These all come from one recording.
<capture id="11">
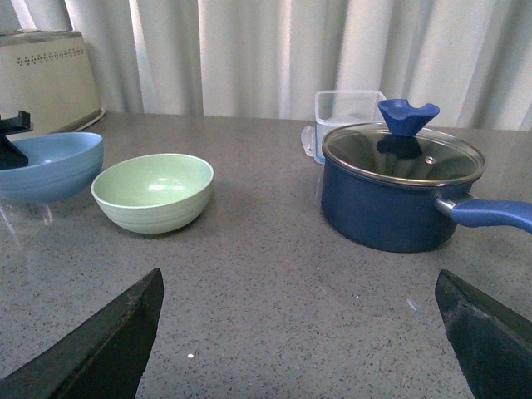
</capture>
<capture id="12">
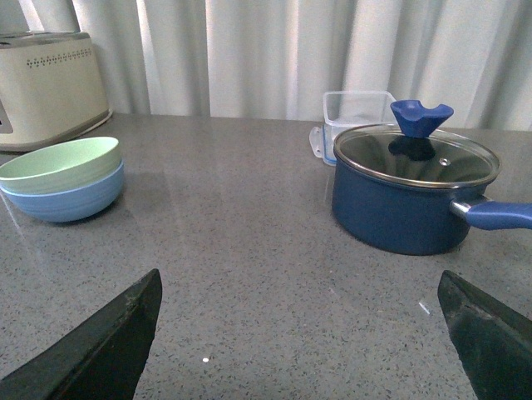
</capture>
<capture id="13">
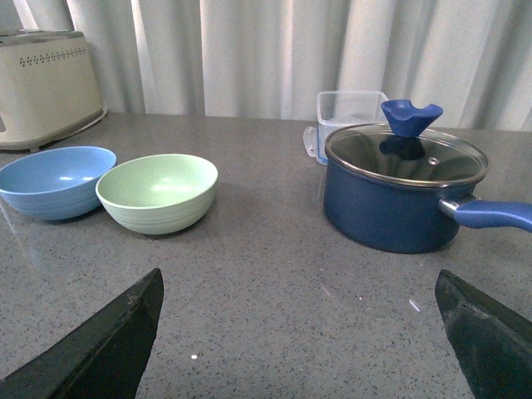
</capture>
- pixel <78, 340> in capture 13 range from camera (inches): 3
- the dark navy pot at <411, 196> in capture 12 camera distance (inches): 12
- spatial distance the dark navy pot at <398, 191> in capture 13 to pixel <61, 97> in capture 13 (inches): 26
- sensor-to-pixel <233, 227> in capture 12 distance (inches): 16
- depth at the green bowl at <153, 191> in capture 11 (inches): 17
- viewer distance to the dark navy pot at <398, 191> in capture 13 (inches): 12
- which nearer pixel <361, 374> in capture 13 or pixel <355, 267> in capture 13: pixel <361, 374> in capture 13
